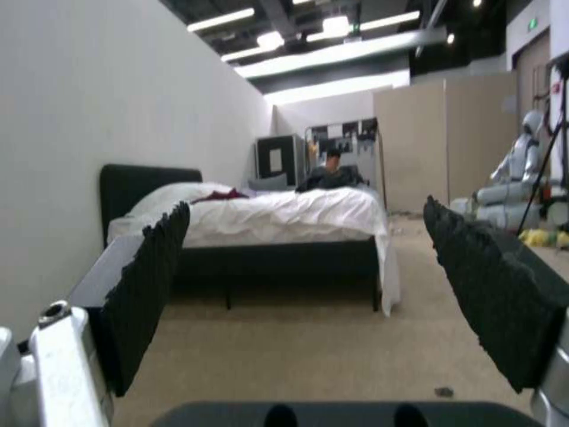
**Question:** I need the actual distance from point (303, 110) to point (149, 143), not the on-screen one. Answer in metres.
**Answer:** approx 4.21 m

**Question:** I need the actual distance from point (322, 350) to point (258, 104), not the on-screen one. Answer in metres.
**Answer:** approx 5.19 m

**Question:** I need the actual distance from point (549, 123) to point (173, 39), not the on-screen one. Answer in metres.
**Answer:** approx 4.02 m

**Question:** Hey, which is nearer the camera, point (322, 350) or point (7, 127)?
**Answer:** I'd say point (322, 350).

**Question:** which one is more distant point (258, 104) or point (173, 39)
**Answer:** It's point (258, 104).

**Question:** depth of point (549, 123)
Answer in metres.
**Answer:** Estimated at 2.88 m.

